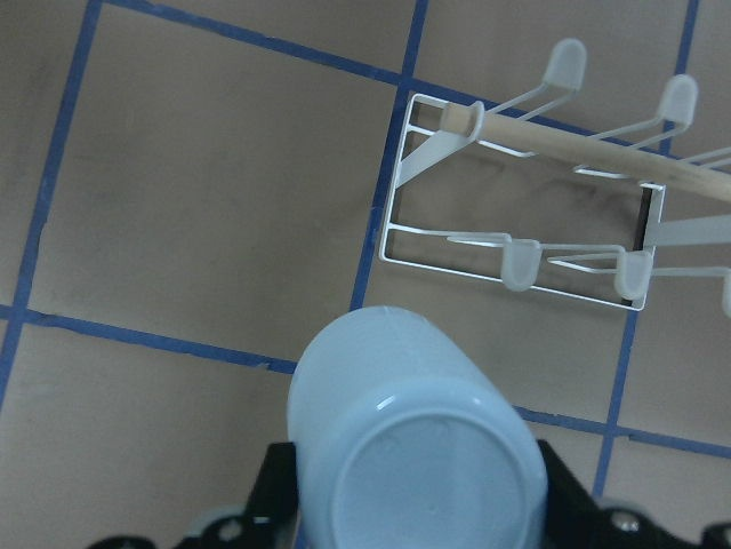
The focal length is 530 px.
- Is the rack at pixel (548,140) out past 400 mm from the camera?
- no
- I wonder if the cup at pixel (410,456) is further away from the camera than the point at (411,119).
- no
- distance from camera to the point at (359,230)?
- Approximately 41.9 cm.
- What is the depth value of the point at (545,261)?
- Maybe 44.1 cm.
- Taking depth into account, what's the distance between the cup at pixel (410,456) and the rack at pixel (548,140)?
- About 18.7 cm.
